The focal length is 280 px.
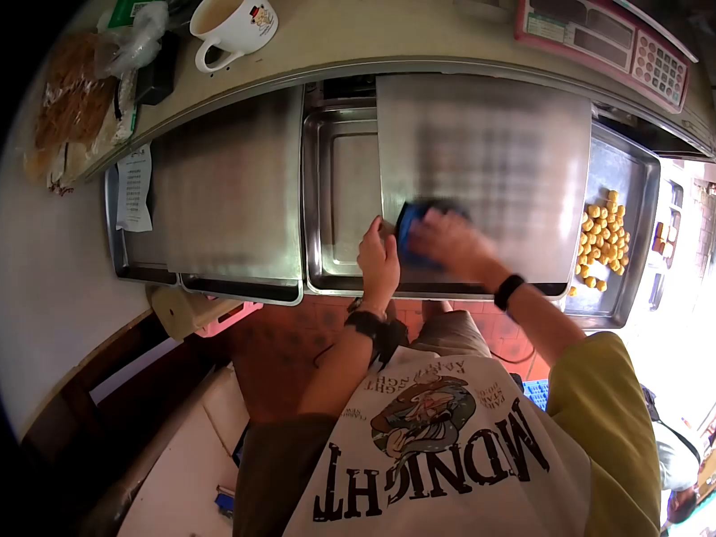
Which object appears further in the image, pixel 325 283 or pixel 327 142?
pixel 325 283

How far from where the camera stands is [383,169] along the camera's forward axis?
0.460 m

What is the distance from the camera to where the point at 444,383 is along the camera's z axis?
0.955 ft

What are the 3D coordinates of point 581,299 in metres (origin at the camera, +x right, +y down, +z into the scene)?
(0.684, 0.095, 0.637)

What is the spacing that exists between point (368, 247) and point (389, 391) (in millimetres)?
252

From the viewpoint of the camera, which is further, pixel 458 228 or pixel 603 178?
pixel 603 178

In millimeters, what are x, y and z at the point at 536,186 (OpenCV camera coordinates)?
(313, -152, 400)

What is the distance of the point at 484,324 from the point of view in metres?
1.275

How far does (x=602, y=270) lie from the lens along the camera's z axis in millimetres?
577

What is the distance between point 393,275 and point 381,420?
234mm

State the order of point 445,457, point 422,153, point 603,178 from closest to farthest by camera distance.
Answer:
point 445,457, point 422,153, point 603,178

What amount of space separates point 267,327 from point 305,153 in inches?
44.76

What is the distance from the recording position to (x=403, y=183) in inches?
18.05

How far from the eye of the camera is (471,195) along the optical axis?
437 mm

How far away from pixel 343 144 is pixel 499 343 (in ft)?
4.024

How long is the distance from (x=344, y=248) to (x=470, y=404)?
43.7cm

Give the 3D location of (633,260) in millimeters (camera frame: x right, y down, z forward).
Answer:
(872, -37, 543)

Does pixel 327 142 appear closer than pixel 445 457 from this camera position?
No

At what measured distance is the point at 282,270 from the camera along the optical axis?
0.541 meters

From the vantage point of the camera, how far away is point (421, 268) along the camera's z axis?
1.644 feet

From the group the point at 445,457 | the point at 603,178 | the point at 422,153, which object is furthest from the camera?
the point at 603,178

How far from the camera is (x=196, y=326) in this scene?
2.987 ft

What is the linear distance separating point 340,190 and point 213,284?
41.9 cm
